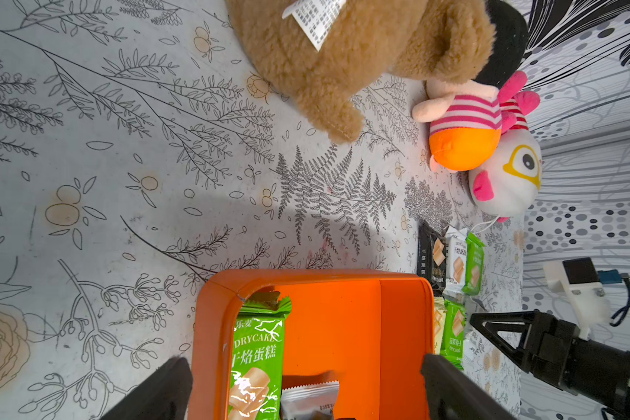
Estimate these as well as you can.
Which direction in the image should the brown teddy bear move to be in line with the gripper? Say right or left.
Left.

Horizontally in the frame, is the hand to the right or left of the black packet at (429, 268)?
Left.

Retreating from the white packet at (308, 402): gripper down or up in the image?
Up.

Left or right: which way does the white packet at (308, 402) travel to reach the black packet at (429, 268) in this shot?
Right.

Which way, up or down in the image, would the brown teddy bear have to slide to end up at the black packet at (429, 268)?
Down.

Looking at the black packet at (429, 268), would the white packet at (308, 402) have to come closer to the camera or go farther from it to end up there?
Farther.

